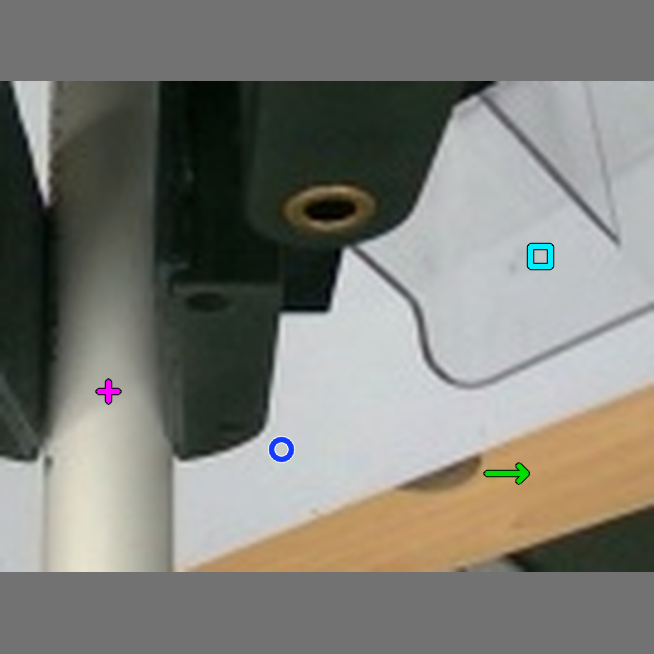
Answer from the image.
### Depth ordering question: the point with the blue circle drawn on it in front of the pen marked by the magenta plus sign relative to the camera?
no

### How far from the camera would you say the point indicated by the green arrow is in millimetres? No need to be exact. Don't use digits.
four hundred seventy-seven millimetres

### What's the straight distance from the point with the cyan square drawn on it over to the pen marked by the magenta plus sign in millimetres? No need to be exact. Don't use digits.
one hundred sixty-five millimetres

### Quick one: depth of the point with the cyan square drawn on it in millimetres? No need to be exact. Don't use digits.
two hundred fifty-one millimetres

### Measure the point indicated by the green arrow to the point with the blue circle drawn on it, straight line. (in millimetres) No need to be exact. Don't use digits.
one hundred twelve millimetres

